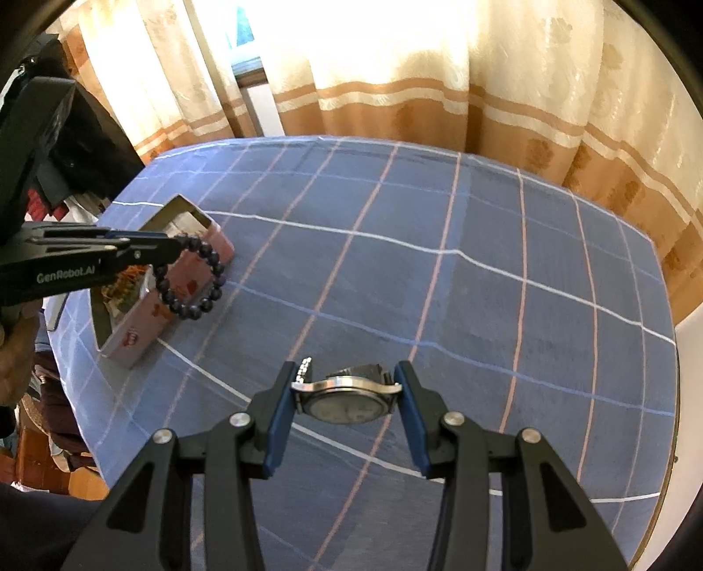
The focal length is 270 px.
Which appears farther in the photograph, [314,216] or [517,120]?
[517,120]

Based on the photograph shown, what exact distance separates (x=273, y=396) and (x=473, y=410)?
149 millimetres

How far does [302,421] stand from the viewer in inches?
7.20

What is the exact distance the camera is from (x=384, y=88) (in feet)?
1.640

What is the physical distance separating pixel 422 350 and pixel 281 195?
256 mm

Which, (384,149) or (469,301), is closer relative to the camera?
(469,301)

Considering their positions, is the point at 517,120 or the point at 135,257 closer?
the point at 135,257

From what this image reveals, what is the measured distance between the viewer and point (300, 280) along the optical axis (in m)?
0.250

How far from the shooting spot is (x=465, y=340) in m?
0.194

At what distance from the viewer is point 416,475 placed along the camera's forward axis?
0.150 m

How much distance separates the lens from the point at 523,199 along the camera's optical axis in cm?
25.7

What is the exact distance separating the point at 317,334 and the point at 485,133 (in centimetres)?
64.9

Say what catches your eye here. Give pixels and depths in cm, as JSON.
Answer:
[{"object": "silver wristwatch", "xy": [346, 399], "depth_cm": 9.8}, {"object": "blue checked tablecloth", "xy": [483, 307], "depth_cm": 20.4}, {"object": "tin", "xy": [132, 338], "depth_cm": 22.0}]

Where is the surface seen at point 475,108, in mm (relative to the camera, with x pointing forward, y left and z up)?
(485, -328, 475)

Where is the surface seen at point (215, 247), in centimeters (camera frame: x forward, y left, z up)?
(25.8, 13.6, 5.5)

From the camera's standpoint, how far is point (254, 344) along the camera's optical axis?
0.223 metres

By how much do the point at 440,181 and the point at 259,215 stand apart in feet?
0.735

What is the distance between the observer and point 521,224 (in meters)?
0.241
